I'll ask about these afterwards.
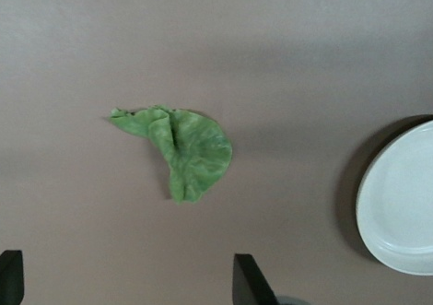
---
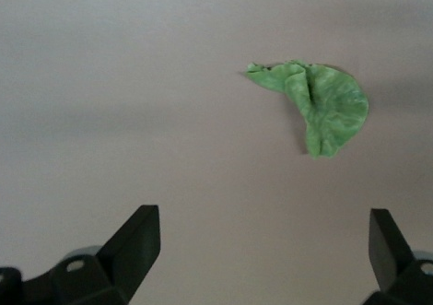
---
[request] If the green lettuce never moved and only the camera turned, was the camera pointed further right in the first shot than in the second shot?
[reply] Yes
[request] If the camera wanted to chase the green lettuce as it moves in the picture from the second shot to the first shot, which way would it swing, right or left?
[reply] Left
